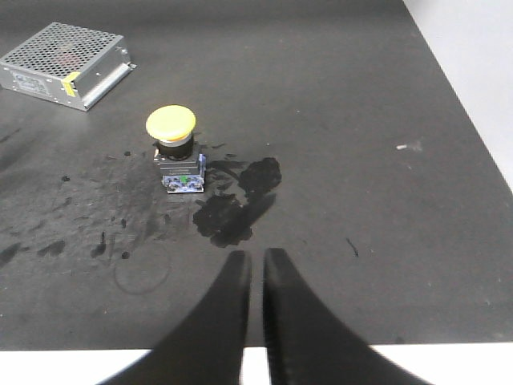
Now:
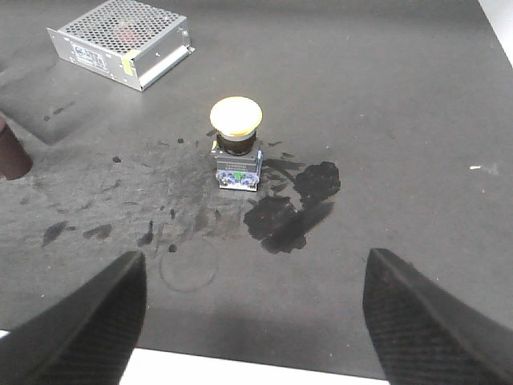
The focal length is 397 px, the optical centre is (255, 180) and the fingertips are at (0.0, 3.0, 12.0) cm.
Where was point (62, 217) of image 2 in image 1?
[16, 239]
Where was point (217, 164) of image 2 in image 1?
[161, 171]
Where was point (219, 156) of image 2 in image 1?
[161, 163]
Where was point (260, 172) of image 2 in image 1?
[205, 173]
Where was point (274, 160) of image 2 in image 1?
[219, 161]
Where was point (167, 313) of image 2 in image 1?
[124, 315]
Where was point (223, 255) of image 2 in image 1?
[174, 255]
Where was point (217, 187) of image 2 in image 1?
[165, 193]
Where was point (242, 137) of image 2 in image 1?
[179, 142]
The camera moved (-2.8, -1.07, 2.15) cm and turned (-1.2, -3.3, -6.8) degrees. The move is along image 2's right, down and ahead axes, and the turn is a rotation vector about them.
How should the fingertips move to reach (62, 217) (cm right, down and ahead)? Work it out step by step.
Match in image 1: (16, 239)
Lens distortion: small
Without the rotation = (16, 239) rotated by (1.2, 3.3, 6.8) degrees = (42, 202)
Disparity in x = 42 − 62 = -20 px
Pixels from centre = 42 − 255 = -213 px
Depth = (focal length × move right − pixels from centre × move ahead) / disparity = (397 × (-2.8) − (-213) × 2.15) / (-20) = (-1111.6 − (-457.95)) / (-20) = -653.65 / (-20) = 32.7 cm
Right of the camera ≈ -15.7 cm
Down from the camera ≈ 3.0 cm
Offset = (right, down, depth) − fingertips = (-15.7, 3.0, 32.7) − (0.0, 3.0, 12.0) = (-15.7, 0.0, 20.7) cm
Is that point where the fingertips would close? no
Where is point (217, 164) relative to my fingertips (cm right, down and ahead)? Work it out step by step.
Match in image 1: (161, 171)
Lens distortion: small
Without the rotation = (161, 171) rotated by (1.2, 3.3, 6.8) degrees = (187, 153)
Disparity in x = 187 − 217 = -30 px
Pixels from centre = 187 − 255 = -68 px
Depth = (focal length × move right − pixels from centre × move ahead) / disparity = (397 × (-2.8) − (-68) × 2.15) / (-30) = (-1111.6 − (-146.2)) / (-30) = -965.4 / (-30) = 32.2 cm
Right of the camera = (x − centre x) × depth / focal length = (217 − 255) × 32.2 / 397 = -3.1 cm
Down from the camera = (y − centre y) × depth / focal length = (164 − 180) × 32.2 / 397 = -1.3 cm
Offset = (right, down, depth) − fingertips = (-3.1, -1.3, 32.2) − (0.0, 3.0, 12.0) = (-3.1, -4.3, 20.2) cm
Is that point where the fingertips would close? no
